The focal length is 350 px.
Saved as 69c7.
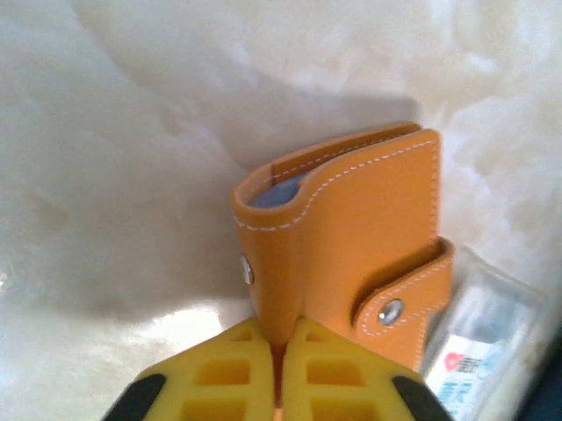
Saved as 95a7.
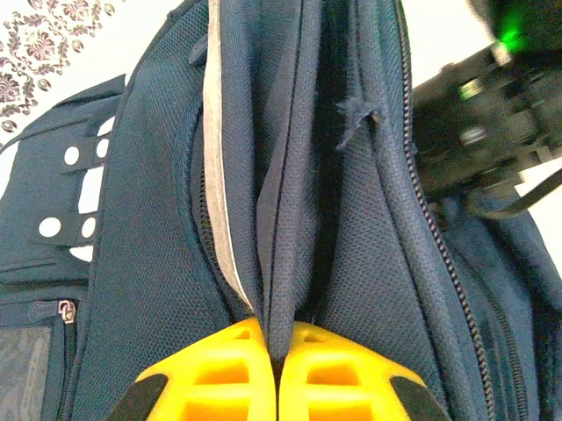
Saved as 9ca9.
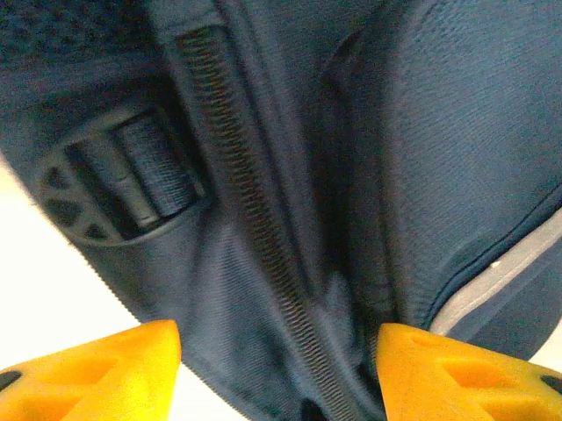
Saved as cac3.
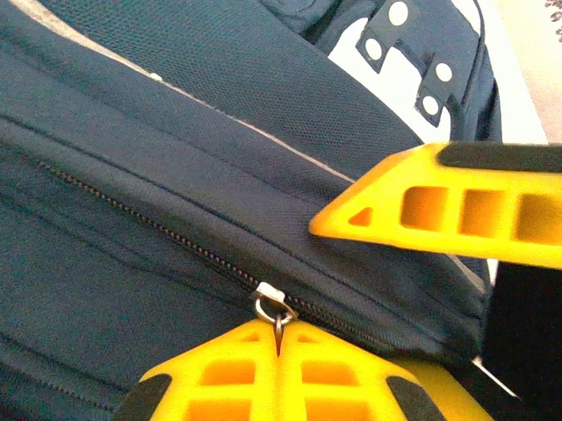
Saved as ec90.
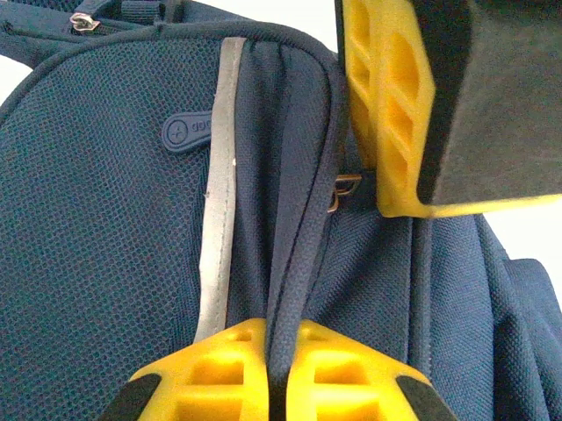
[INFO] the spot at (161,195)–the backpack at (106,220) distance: 2.2cm
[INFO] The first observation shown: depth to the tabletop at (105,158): 8.0cm
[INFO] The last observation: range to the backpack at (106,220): 12.2cm
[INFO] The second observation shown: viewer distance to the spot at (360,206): 7.8cm
